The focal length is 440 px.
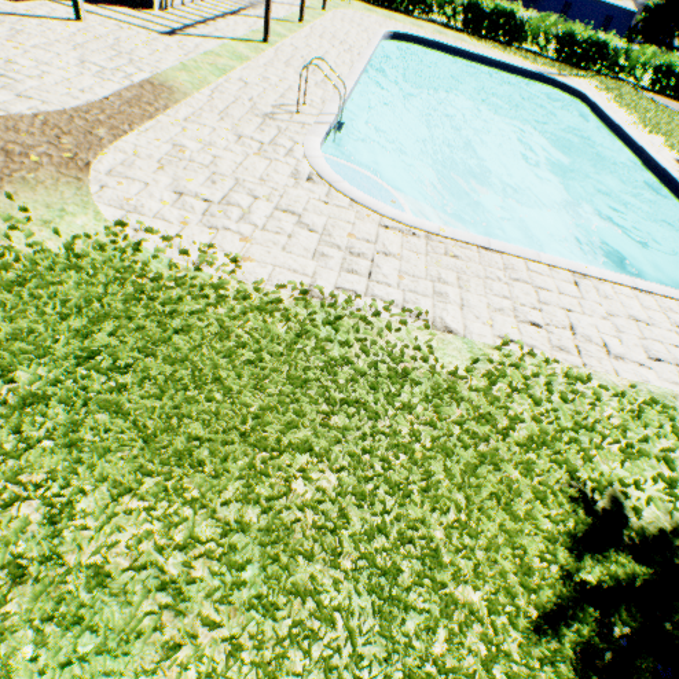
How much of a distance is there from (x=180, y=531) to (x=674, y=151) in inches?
780

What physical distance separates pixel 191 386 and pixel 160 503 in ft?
3.36

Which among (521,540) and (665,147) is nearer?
(521,540)

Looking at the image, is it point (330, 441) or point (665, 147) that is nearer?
point (330, 441)

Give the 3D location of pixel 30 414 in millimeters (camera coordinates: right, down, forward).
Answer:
(-2214, 552, 3338)

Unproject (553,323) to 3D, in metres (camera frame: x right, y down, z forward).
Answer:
(2.83, -0.20, 5.62)

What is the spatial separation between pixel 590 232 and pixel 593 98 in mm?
9636

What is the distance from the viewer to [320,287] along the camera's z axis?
5189mm

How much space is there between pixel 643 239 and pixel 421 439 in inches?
535

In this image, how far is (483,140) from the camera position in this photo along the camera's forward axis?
2172cm

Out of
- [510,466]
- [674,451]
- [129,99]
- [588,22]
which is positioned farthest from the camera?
[588,22]

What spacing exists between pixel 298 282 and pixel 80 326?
222 cm

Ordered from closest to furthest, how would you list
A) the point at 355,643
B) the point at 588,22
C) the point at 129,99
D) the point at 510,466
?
the point at 355,643, the point at 510,466, the point at 129,99, the point at 588,22

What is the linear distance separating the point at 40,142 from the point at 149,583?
6381mm

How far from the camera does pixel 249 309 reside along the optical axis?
4.66 m

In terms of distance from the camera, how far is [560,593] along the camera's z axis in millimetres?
2953

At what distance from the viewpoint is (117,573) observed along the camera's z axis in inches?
106

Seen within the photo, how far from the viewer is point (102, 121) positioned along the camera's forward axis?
7.44m

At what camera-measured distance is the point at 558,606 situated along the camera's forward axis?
9.52 feet

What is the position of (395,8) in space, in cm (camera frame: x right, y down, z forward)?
(349, -2001, 2775)

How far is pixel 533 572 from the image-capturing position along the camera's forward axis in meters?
3.05

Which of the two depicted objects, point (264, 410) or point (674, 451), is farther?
point (674, 451)

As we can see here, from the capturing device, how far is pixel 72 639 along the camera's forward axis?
238cm
